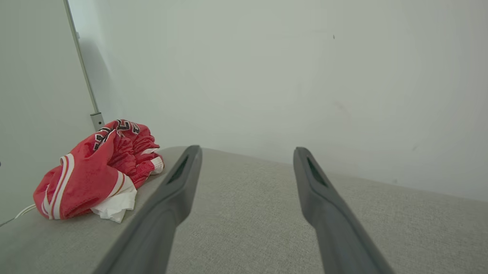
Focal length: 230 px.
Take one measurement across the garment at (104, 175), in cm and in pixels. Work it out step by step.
True size ≈ 22.7 cm
Edge pixels: (62, 219), (149, 129)
Size in pixels = √((149 − 62)² + (219 − 129)²) = 125 px
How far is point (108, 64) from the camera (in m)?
1.079
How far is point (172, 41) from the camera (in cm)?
80.1
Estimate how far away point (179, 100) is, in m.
0.882
